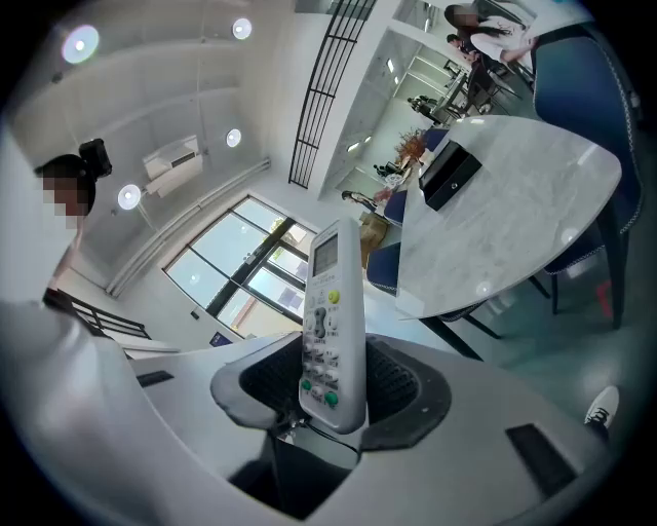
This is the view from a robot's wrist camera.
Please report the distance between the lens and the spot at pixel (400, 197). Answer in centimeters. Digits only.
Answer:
105.4
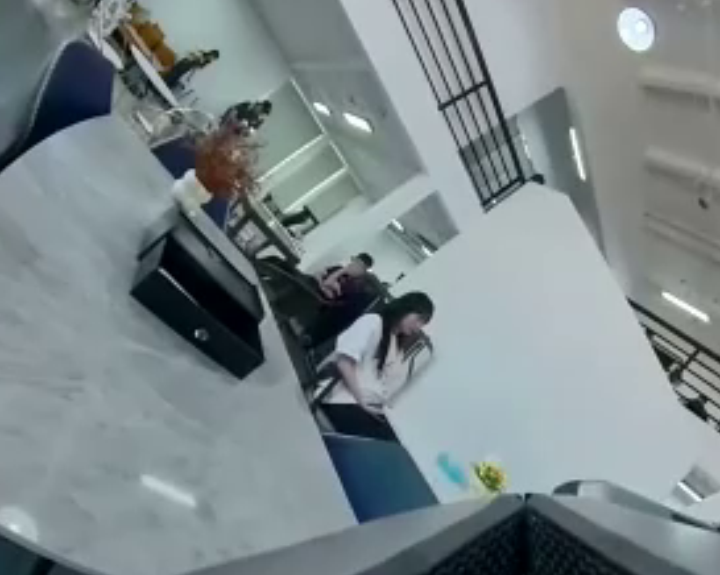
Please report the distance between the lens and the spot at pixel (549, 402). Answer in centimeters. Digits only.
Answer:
283.0
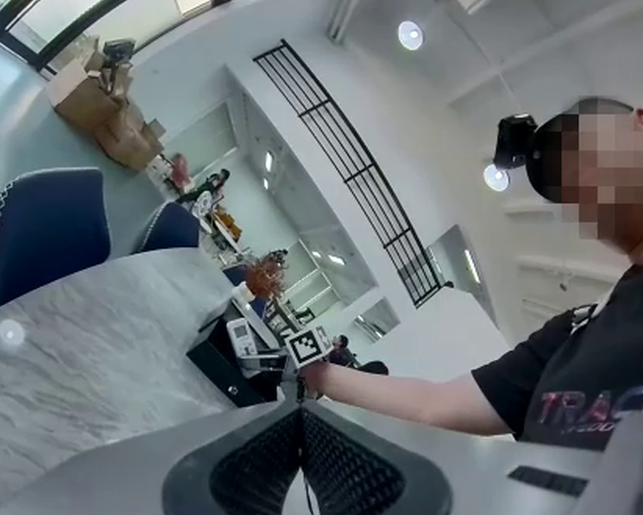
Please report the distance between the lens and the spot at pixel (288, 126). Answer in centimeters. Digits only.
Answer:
402.4
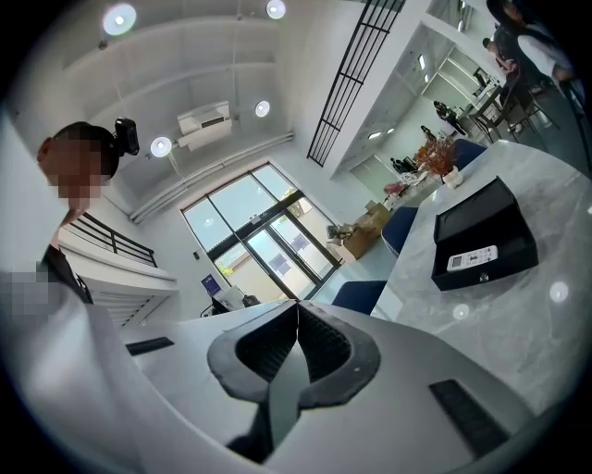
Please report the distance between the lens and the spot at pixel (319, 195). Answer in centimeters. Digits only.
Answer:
437.5
